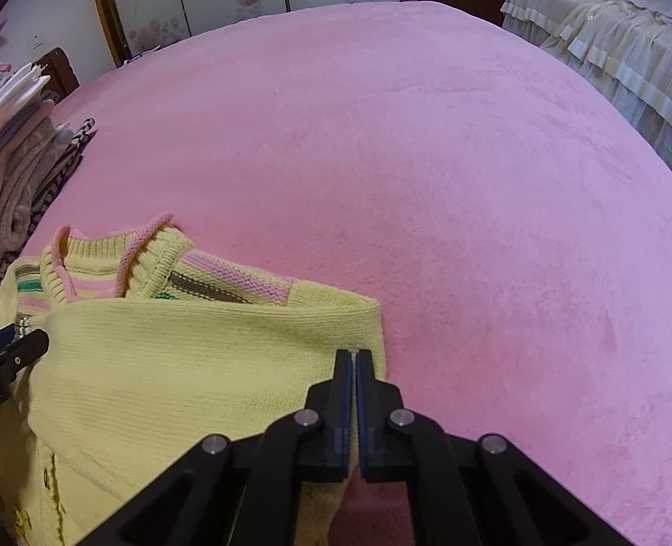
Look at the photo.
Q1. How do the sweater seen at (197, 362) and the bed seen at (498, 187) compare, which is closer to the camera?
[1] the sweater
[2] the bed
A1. [1] the sweater

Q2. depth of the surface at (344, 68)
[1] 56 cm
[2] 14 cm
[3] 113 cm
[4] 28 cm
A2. [4] 28 cm

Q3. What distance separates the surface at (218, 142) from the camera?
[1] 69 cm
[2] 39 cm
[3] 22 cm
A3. [3] 22 cm

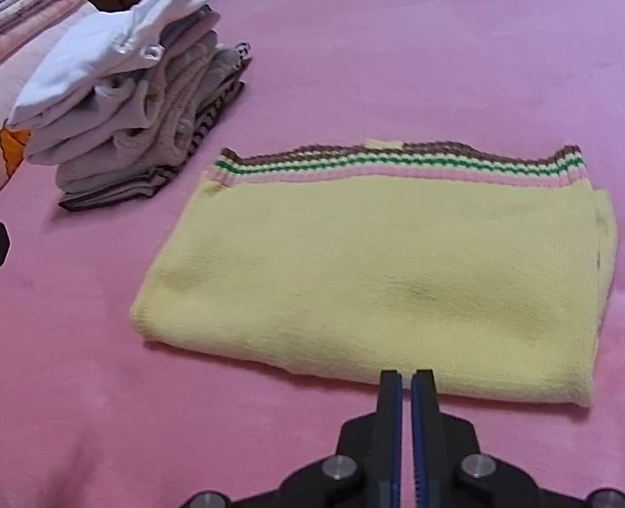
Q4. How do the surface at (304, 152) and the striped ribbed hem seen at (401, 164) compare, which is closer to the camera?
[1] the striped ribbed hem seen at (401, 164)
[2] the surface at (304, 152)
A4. [1] the striped ribbed hem seen at (401, 164)

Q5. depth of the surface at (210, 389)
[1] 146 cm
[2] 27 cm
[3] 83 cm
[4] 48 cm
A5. [2] 27 cm

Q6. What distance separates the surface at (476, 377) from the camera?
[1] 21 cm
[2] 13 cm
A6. [1] 21 cm

